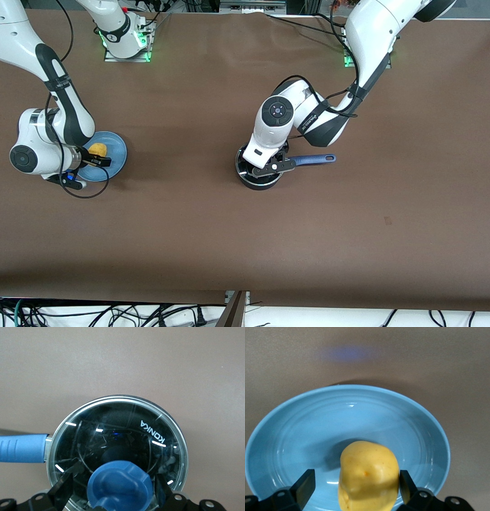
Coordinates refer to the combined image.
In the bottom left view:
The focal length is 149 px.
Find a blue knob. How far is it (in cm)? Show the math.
Location: (119, 484)
Opposite edges: (87, 485), (152, 485)
Apparent size = 152 - 87 = 65 px
Actual size ≈ 6.0 cm
Depth = focal length × actual size / apparent size = 149 × 6.0 / 65 = 13.8 cm
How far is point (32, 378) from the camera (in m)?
0.24
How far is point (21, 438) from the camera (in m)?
0.18
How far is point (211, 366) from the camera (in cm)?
25.5
